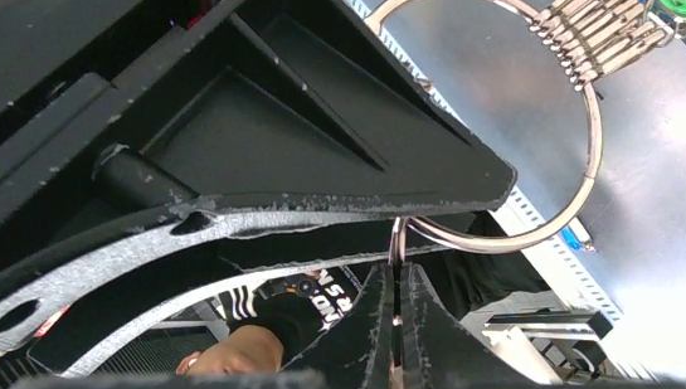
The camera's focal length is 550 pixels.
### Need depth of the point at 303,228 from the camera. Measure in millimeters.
133 mm

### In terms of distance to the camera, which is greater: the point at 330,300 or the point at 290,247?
the point at 330,300

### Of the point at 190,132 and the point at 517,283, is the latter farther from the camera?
yes

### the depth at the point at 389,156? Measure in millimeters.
133 mm

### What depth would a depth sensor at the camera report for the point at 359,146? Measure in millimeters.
129 mm

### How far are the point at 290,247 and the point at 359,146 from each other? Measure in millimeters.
46 mm

